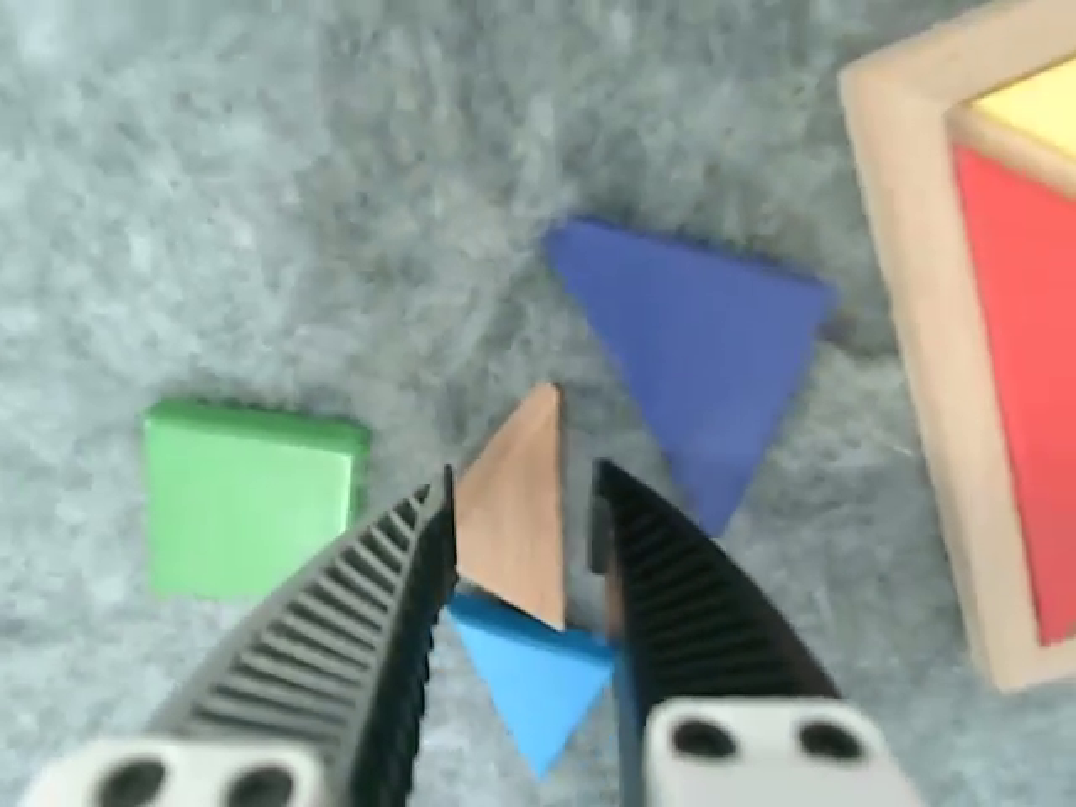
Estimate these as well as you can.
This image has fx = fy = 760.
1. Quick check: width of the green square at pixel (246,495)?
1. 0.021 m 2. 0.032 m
2
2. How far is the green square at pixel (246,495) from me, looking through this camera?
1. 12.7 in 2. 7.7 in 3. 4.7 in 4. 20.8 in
3
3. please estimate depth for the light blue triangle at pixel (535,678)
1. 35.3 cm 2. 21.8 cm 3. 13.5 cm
3
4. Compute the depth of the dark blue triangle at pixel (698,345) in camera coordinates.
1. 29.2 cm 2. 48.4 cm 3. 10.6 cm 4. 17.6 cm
3
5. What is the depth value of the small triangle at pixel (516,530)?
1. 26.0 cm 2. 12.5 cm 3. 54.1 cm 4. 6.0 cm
2
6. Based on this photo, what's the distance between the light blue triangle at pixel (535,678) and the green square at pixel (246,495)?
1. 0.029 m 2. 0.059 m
2
